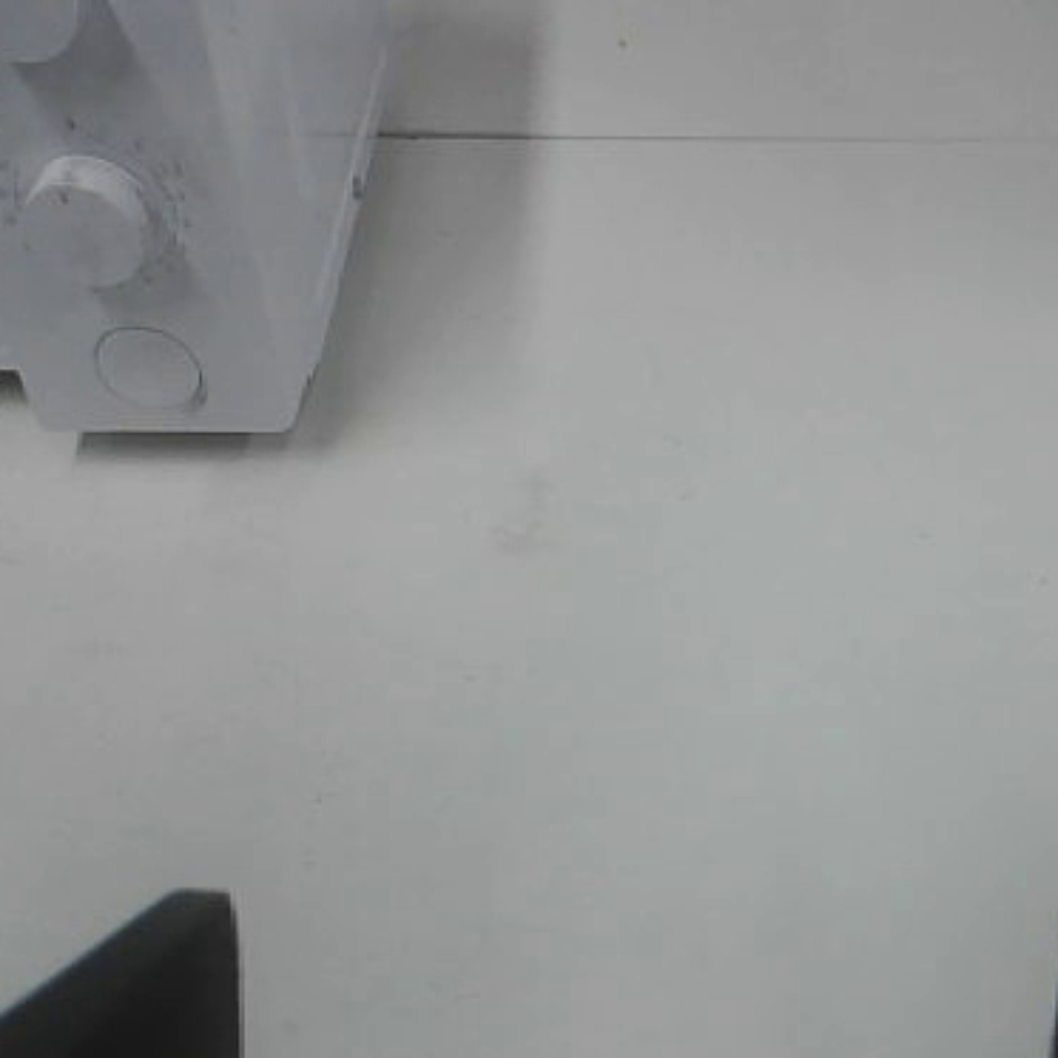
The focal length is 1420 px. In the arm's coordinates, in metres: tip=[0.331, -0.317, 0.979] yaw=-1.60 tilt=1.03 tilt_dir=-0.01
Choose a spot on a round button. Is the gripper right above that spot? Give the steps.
Round button: at (146, 368)
Where the gripper would land: below the picture
Offset right in the picture ≈ -0.178 m
Offset up in the picture ≈ 0.331 m
Picture right, in the arm's axes = (cos(yaw), sin(yaw)) = (cos(-1.60), sin(-1.60)) = (-0.029, -1.000)
Picture up, in the arm's axes = (-sin(yaw), cos(yaw)) = (1.000, -0.029)
Move = offset right × picture right + offset up × picture up = -0.178 × (-0.029, -1.000) + 0.331 × (1.000, -0.029) = (0.336, 0.168) m
New position = tip + move = (0.331, -0.317) + (0.336, 0.168) = (0.667, -0.149) m
Distance to move = √(0.336² + 0.168²) = 0.376 m
Lined up (within 0.02 m)? 0.376 ≥ 0.02, so no
